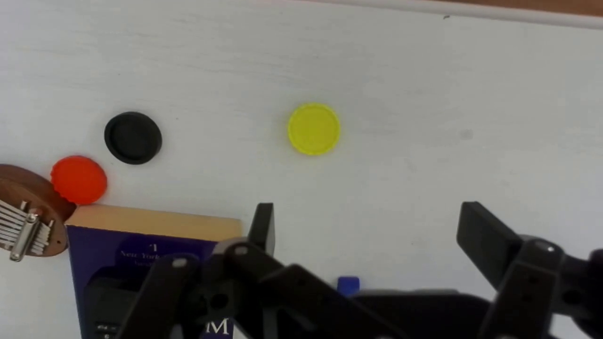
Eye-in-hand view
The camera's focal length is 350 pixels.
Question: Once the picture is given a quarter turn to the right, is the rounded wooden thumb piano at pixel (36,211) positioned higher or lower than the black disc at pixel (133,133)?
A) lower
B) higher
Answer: B)

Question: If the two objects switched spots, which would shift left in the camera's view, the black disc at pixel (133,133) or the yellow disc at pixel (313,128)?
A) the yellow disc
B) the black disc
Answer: A)

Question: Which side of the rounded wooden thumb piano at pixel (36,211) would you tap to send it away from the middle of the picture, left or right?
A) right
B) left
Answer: A)

